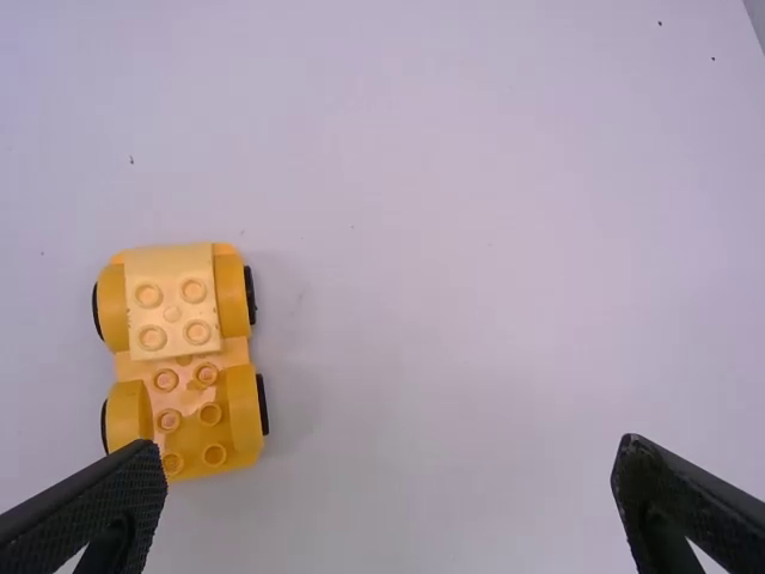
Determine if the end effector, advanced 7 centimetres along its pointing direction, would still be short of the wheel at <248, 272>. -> Yes.
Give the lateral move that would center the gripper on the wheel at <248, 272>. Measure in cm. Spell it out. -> Six centimetres left.
